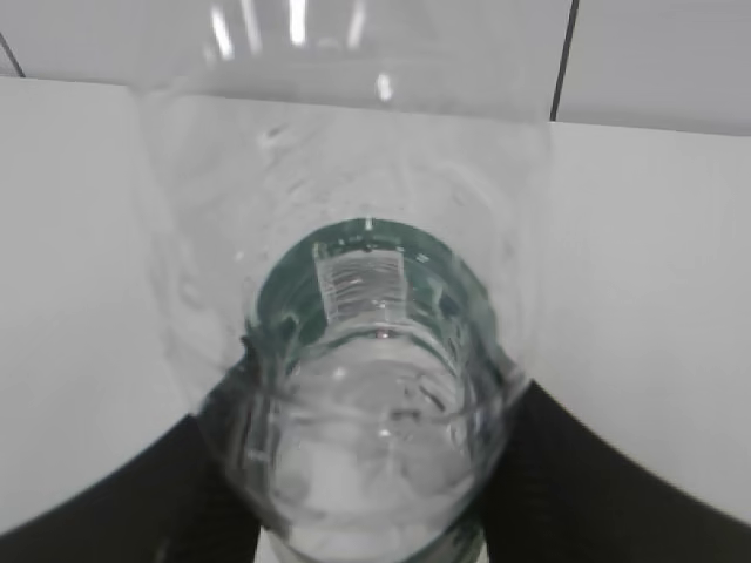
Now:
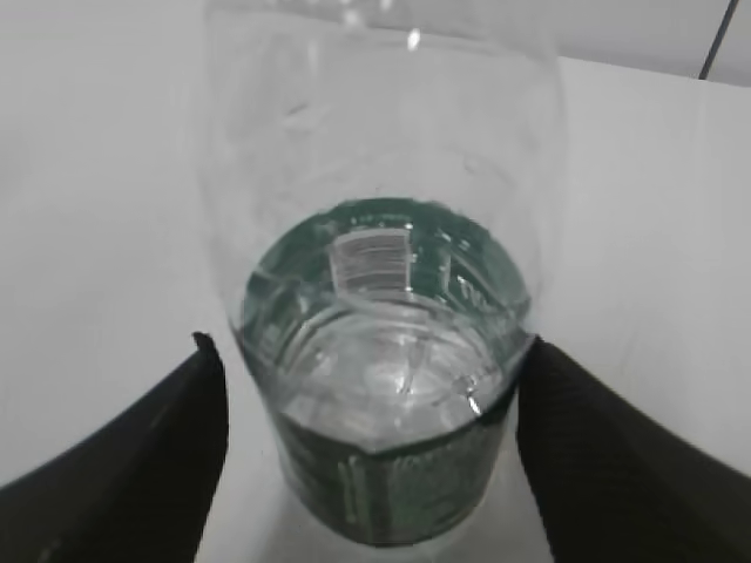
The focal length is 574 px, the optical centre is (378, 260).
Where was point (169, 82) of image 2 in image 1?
[84, 180]
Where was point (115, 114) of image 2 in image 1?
[39, 222]
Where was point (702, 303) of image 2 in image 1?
[545, 335]
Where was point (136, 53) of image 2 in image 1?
[47, 150]
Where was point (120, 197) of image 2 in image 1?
[59, 310]
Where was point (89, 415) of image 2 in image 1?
hidden
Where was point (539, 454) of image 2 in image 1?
on the gripper
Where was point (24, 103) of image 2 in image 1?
out of view
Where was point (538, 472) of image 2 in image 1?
on the gripper
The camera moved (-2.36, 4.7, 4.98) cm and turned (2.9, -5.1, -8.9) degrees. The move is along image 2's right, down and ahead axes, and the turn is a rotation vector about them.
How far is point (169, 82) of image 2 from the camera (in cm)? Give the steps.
Match in image 1: (84, 180)
Lens distortion: small
Corrected for the turn = (84, 180) rotated by (-2.9, 5.1, 8.9) degrees = (160, 173)
Disparity in y = 173 − 82 = 91 px
Pixels from centre = 173 − 260 = -87 px
Depth = (focal length × move down − pixels from centre × move ahead) ÷ disparity = (574 × 4.7 − (-87) × 4.98) ÷ 91 = (2697.8 − (-433.26)) ÷ 91 = 3131.06 ÷ 91 = 34.4 cm
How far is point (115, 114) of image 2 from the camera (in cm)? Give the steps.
Match in image 1: (39, 222)
Lens distortion: small
Corrected for the turn = (39, 222) rotated by (-2.9, 5.1, 8.9) degrees = (113, 207)
Disparity in y = 207 − 114 = 93 px
Pixels from centre = 207 − 260 = -53 px
Depth = (focal length × move down − pixels from centre × move ahead) ÷ disparity = (574 × 4.7 − (-53) × 4.98) ÷ 93 = (2697.8 − (-263.94)) ÷ 93 = 2961.74 ÷ 93 = 31.8 cm
